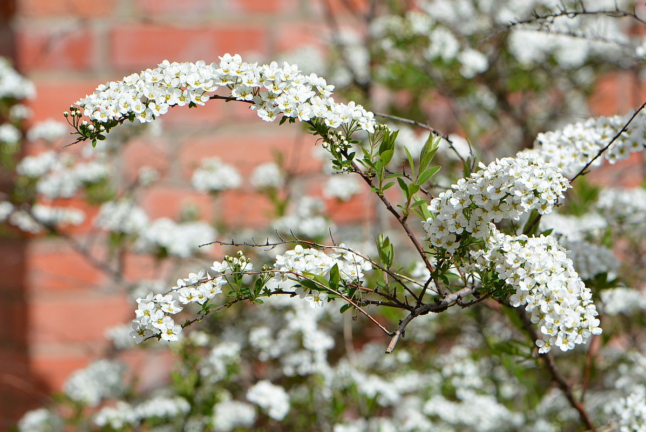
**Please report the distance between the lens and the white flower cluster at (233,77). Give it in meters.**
0.54 m or so.

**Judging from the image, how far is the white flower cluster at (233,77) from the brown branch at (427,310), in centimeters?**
Estimated: 16 cm.

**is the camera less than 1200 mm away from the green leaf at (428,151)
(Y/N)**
Y

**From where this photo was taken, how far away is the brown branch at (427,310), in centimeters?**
I'd say 51 cm.

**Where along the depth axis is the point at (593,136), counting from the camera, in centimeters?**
The depth is 61 cm.

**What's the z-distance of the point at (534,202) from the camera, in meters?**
The depth is 0.52 m.

